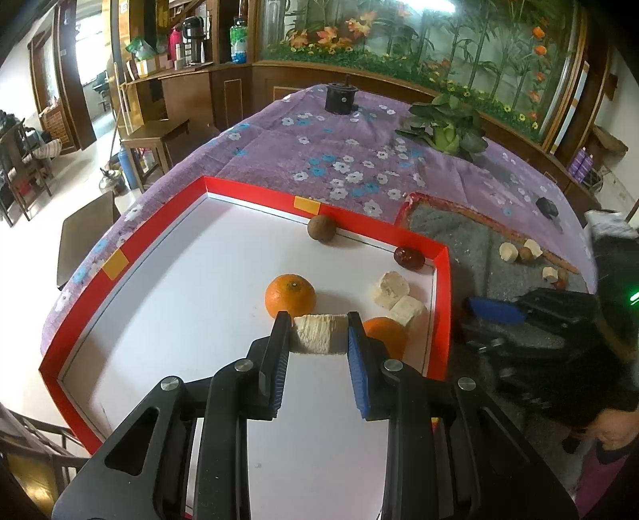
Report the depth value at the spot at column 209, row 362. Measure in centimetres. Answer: Its depth is about 14.1 centimetres.
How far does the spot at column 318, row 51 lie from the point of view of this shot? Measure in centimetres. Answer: Depth: 95.2 centimetres.
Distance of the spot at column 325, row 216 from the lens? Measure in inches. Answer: I'd say 8.3 inches.
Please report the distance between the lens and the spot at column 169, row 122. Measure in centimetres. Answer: Approximately 105.6 centimetres.
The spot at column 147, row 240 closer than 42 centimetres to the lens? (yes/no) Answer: Yes.
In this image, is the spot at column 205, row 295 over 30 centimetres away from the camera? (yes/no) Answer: No.
